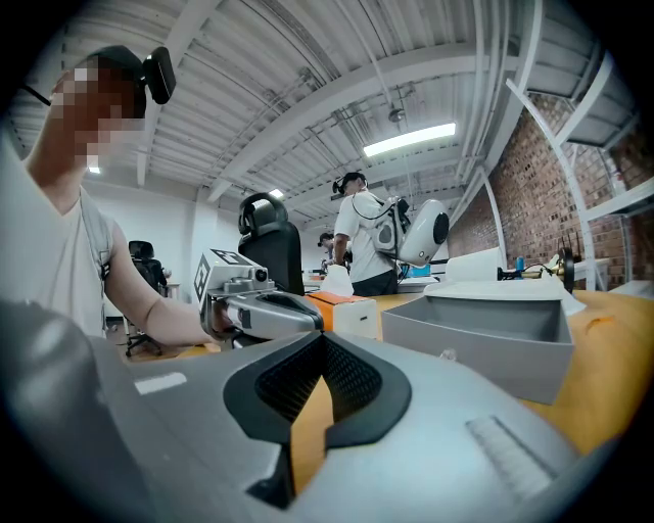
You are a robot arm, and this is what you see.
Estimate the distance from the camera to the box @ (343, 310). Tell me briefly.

Its depth is about 32.3 centimeters.

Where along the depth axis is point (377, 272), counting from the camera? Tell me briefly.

Estimated at 97.1 centimeters.

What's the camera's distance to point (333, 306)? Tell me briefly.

32.4 centimeters from the camera.

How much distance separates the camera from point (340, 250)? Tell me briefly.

Somewhere near 103.4 centimeters.

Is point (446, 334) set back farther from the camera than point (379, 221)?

No.

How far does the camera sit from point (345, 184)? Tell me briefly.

The depth is 123.5 centimeters.

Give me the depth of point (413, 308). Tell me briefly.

The camera is 31.9 centimeters from point (413, 308).

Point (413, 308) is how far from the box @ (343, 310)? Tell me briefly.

The distance is about 16.2 centimeters.

